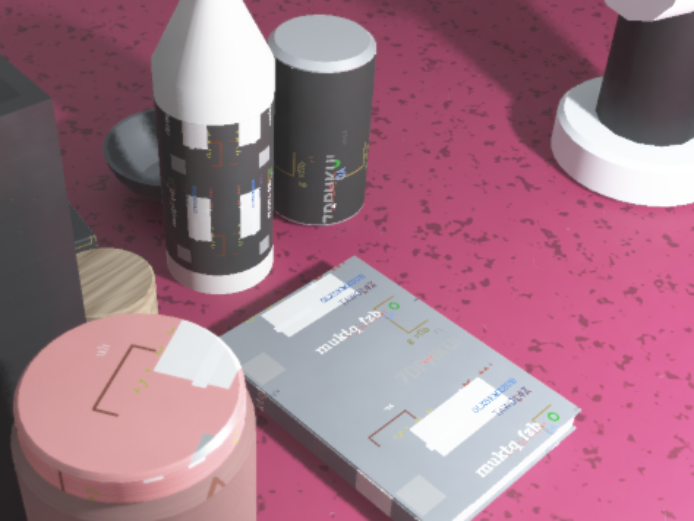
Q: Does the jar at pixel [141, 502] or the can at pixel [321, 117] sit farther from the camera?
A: The can
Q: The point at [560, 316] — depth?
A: About 0.644 m
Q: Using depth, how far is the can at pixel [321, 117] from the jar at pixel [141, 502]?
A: About 0.332 m
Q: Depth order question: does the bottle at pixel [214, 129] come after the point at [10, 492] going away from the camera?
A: Yes
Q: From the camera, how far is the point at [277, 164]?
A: About 0.677 m
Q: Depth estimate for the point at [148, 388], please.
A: About 0.378 m
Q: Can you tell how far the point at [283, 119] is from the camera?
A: About 0.651 m
